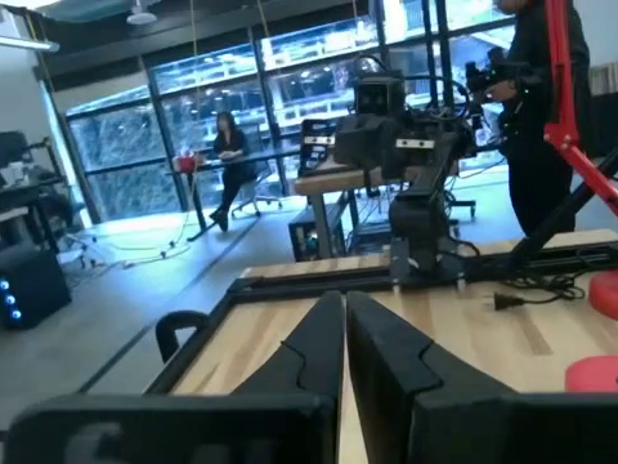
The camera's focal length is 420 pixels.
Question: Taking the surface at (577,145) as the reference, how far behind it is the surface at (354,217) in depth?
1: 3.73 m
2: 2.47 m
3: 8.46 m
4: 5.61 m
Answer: 2: 2.47 m

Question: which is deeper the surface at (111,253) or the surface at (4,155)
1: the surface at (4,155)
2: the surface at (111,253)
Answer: 2: the surface at (111,253)

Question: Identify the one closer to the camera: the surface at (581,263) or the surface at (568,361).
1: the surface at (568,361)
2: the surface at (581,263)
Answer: 1: the surface at (568,361)

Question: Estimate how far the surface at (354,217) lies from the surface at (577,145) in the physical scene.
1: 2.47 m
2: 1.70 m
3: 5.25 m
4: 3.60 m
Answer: 1: 2.47 m

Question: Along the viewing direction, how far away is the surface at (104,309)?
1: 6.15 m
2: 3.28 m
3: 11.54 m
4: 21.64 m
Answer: 2: 3.28 m

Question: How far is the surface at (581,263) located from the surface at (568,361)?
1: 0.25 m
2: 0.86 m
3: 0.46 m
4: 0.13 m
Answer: 1: 0.25 m

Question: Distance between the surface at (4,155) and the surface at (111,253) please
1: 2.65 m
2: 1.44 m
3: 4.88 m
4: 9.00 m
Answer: 2: 1.44 m

